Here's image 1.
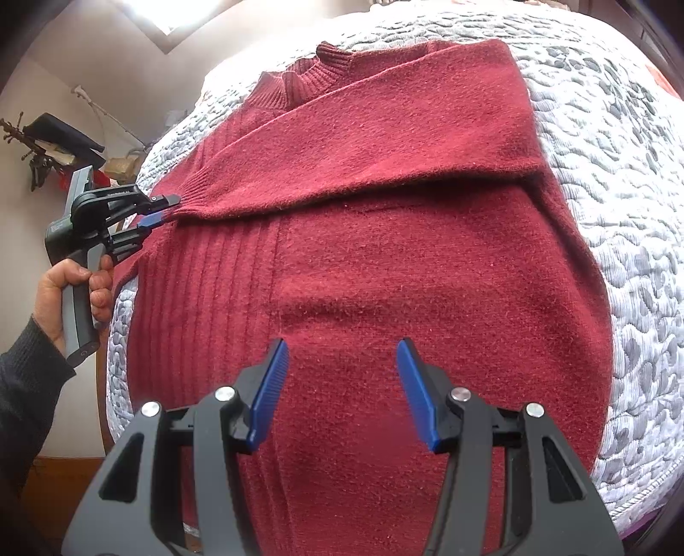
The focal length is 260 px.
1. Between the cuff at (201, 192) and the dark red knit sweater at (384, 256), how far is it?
254 mm.
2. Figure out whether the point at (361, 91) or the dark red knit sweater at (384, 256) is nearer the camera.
The dark red knit sweater at (384, 256).
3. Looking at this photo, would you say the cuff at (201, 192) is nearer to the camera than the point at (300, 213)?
Nope.
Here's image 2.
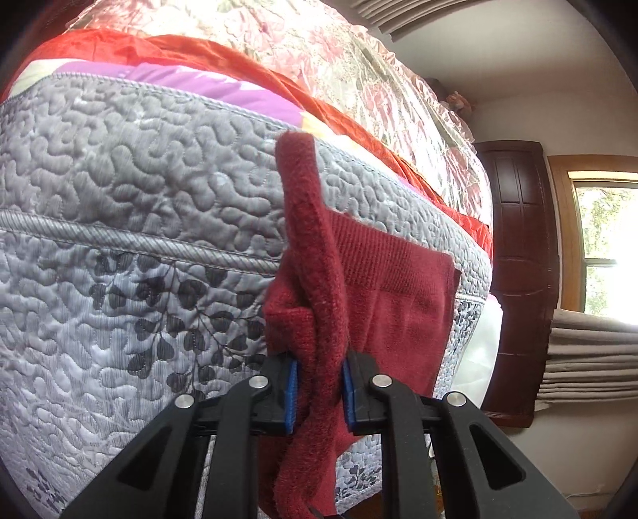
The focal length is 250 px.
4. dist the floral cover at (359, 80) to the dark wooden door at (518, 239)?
1209 mm.
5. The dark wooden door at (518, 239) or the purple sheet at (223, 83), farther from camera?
The dark wooden door.
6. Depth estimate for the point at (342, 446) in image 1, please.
154 mm.
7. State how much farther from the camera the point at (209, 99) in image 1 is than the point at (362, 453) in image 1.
224 mm.
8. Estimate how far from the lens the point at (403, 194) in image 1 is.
183 mm.
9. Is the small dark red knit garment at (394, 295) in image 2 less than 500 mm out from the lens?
Yep.
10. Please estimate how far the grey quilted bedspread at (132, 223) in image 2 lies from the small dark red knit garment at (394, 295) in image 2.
314 mm.
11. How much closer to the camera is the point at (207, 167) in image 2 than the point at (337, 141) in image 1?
36 mm.
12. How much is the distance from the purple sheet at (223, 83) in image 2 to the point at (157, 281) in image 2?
224 mm.
